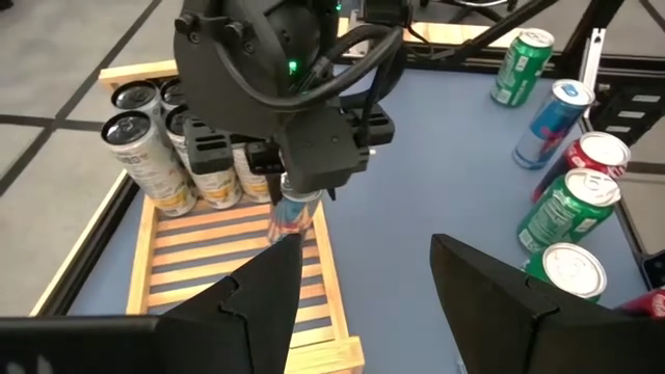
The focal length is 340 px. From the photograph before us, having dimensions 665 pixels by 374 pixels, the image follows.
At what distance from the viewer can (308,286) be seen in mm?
427

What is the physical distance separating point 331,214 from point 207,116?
293 mm

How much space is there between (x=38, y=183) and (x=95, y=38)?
1305 mm

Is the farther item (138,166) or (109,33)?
(109,33)

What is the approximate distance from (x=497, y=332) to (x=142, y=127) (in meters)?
0.415

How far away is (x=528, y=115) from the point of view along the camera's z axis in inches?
23.79

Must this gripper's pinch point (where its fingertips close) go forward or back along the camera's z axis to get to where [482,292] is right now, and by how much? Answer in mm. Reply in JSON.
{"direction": "back", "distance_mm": 34}

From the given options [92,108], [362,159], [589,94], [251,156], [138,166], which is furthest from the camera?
[92,108]

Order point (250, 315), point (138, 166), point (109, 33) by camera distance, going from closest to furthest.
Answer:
point (250, 315), point (138, 166), point (109, 33)

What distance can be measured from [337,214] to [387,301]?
5.57 inches

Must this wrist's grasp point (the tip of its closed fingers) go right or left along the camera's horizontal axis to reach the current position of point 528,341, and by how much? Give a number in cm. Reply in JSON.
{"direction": "right", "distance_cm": 2.5}

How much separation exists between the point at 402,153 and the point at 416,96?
0.151 metres

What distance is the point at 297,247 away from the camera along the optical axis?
96 mm

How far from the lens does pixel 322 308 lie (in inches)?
16.13

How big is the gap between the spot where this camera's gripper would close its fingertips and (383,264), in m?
0.350

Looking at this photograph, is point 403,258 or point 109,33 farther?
point 109,33

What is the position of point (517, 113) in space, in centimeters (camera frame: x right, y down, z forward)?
(33.2, -13.8, 60.9)

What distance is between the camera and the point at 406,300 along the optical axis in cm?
41.7

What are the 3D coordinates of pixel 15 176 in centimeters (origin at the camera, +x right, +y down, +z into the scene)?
(-158.6, -6.7, 164.4)

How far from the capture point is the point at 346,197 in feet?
1.669

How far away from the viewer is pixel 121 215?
0.494 m

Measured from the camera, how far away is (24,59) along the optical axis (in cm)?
221.4

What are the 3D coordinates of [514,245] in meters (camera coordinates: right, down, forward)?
(0.245, 0.077, 0.457)

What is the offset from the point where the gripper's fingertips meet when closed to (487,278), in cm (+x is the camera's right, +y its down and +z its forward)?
(2.3, 0.1, -3.6)

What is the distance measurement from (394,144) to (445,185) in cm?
11.1

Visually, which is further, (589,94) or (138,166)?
(589,94)

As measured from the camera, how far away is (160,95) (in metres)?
0.413
